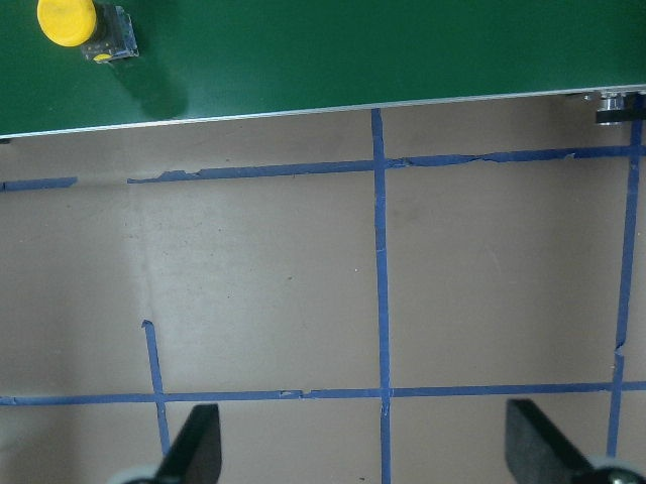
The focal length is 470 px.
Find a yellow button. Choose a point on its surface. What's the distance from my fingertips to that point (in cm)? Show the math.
Where the fingertips would meet: at (359, 410), depth ≈ 16.0 cm
Yellow button: at (68, 20), depth ≈ 32.6 cm
Ahead = object depth - fingertip depth = 32.6 - 16.0 = 16.6 cm
Right of the fingertips ≈ -19.1 cm
Down from the fingertips ≈ -21.3 cm
Straight-line distance = √(ahead² + right² + down²) = √(16.6² + (-19.1)² + (-21.3)²) = 33.1 cm
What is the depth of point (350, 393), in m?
0.500
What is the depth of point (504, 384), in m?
0.489
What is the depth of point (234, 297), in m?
0.485
